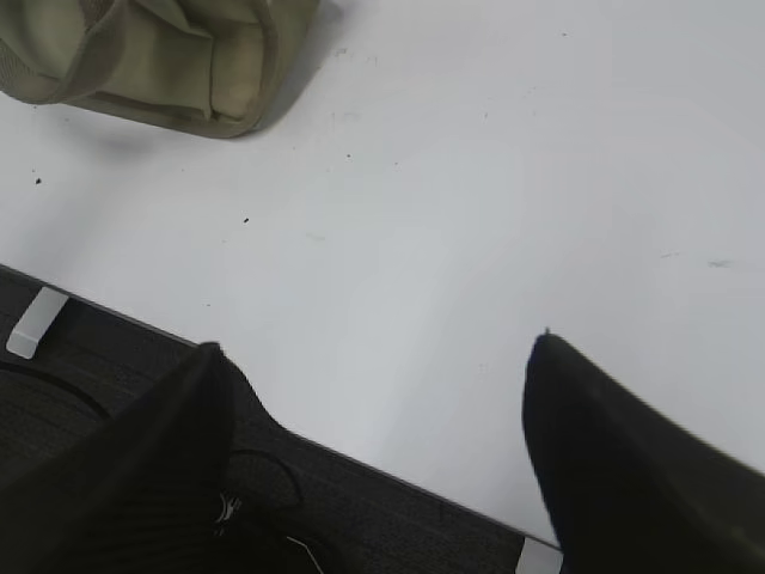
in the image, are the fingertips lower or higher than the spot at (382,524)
The fingertips are higher in the image.
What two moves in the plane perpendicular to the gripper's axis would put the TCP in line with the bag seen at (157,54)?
Go 139 mm to the left and 39 mm up.
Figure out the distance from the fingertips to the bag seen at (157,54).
Estimated at 345 mm.
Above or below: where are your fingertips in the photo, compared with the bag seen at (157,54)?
The fingertips appear below the bag seen at (157,54) in the photo.
